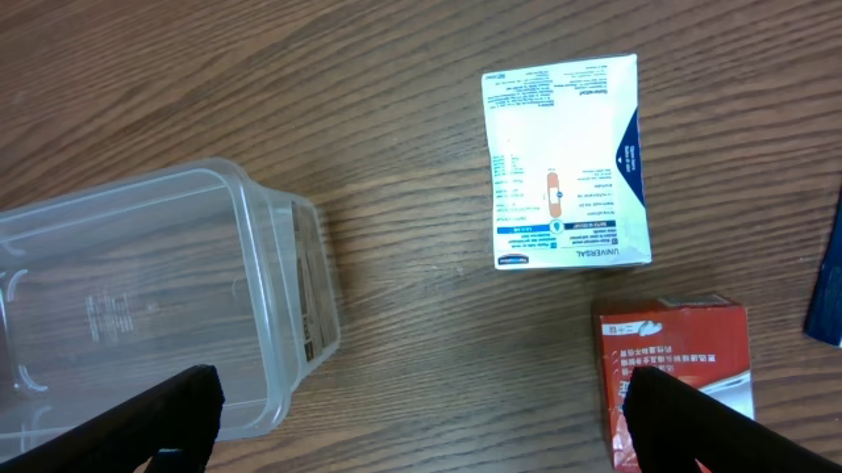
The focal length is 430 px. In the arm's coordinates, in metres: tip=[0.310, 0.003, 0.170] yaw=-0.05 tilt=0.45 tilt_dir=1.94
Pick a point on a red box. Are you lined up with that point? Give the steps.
Red box: pixel (676, 334)
Spot straight below the gripper: (473, 282)
Error right in the image ≈ 0.108 m
Error up in the image ≈ -0.021 m
Image right, in the arm's axes = (cos(yaw), sin(yaw)) = (cos(-0.05), sin(-0.05)) = (0.999, -0.050)
Image up, in the arm's axes = (-sin(yaw), cos(yaw)) = (0.050, 0.999)
Move = error right × image right + error up × image up = 0.108 × (0.999, -0.050) + (-0.021) × (0.050, 0.999) = (0.107, -0.026) m
New position = tip + move = (0.310, 0.003) + (0.107, -0.026) = (0.417, -0.023) m
Length of the move = √(0.107² + (-0.026)²) = 0.110 m
Lined up (within 0.02 m)? 0.110 ≥ 0.02, so no
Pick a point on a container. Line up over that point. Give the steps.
Container: pixel (165, 267)
Spot straight below the gripper: (473, 282)
Error right in the image ≈ -0.236 m
Error up in the image ≈ 0.004 m
Image right, in the arm's axes = (cos(yaw), sin(yaw)) = (cos(-0.05), sin(-0.05)) = (0.999, -0.050)
Image up, in the arm's axes = (-sin(yaw), cos(yaw)) = (0.050, 0.999)
Move = error right × image right + error up × image up = -0.236 × (0.999, -0.050) + 0.004 × (0.050, 0.999) = (-0.236, 0.016) m
New position = tip + move = (0.310, 0.003) + (-0.236, 0.016) = (0.074, 0.019) m
Length of the move = √((-0.236)² + 0.016²) = 0.237 m
Already lined up (within 0.02 m)? 0.237 ≥ 0.02, so no
